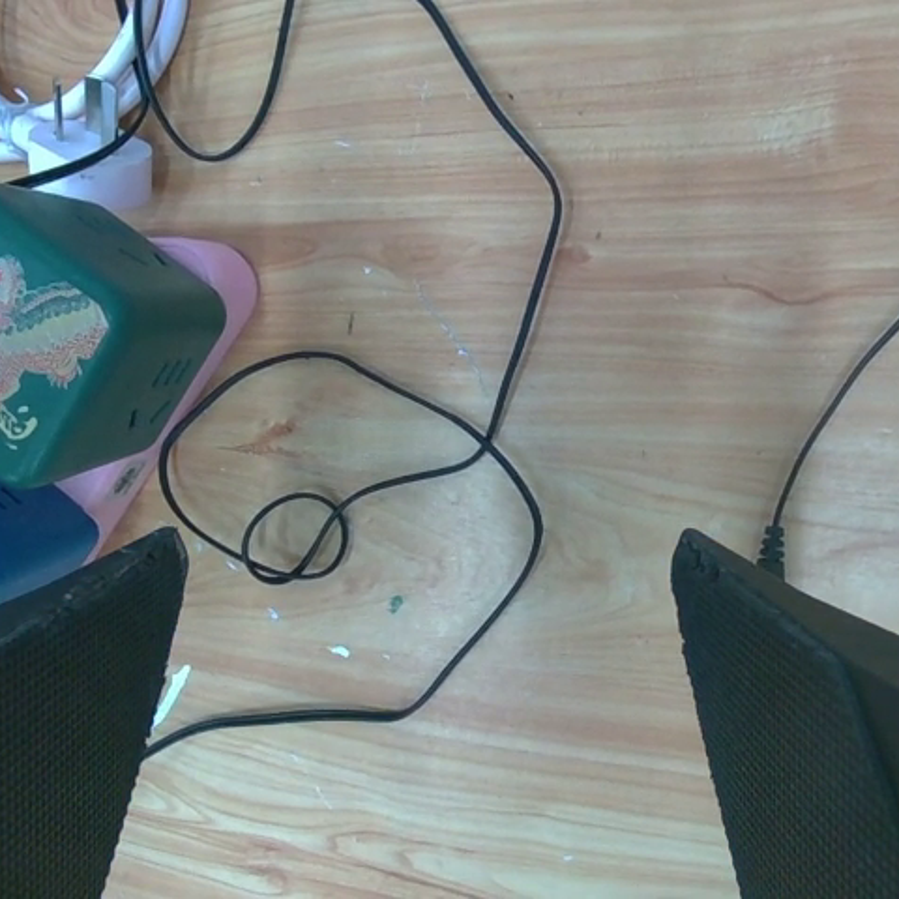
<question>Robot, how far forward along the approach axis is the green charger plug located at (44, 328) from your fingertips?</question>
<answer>54mm.</answer>
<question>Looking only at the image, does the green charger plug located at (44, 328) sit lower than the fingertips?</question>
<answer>No.</answer>
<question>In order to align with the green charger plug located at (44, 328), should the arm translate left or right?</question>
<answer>Left.</answer>
